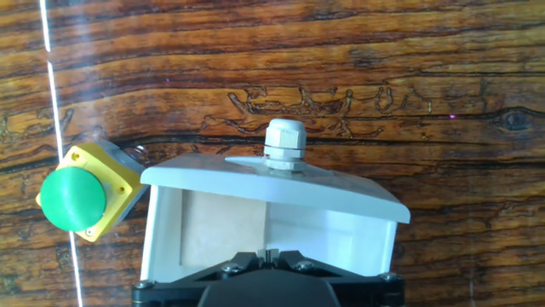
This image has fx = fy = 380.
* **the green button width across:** 5.6 cm.
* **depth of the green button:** 34.4 cm.
